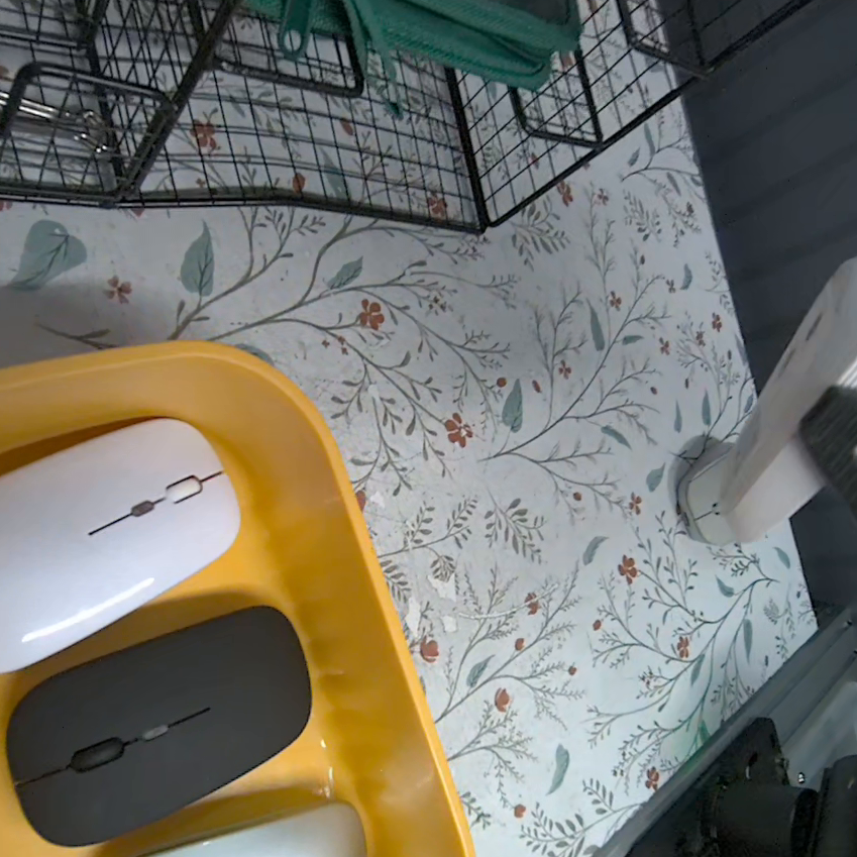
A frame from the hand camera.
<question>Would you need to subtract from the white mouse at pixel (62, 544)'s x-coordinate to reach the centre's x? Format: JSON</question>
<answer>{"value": "no"}</answer>
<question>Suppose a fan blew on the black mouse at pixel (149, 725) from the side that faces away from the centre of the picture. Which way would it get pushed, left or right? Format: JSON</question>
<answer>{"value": "right"}</answer>
